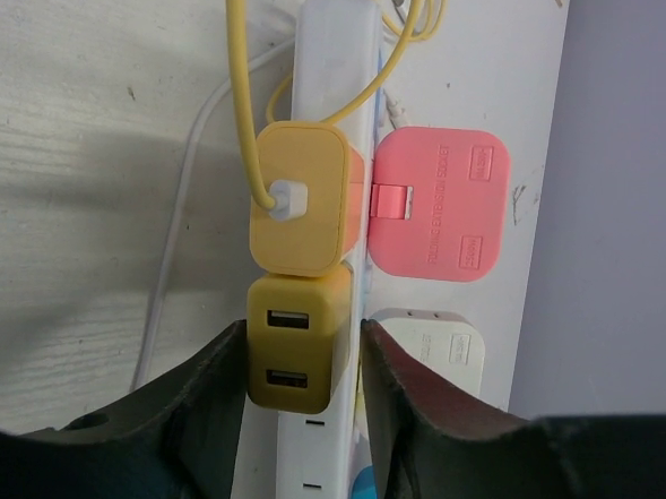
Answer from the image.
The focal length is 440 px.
1. how far is the spot at pixel (626, 10) from the spot at pixel (18, 130) in real life
[centimeters] Digits only.
68
2. camera to the spot at pixel (626, 10) distance pls
[centimeters] Digits only.
55
3. In terms of distance from the camera, does the spot at pixel (395, 472) exceed the spot at pixel (641, 217)? True or false?
False.
4. the depth at the spot at pixel (226, 175)? [centimeters] Digits only.
19
5. Is the separation between the spot at pixel (18, 130) and the camera under 30 cm? True or false?
True.
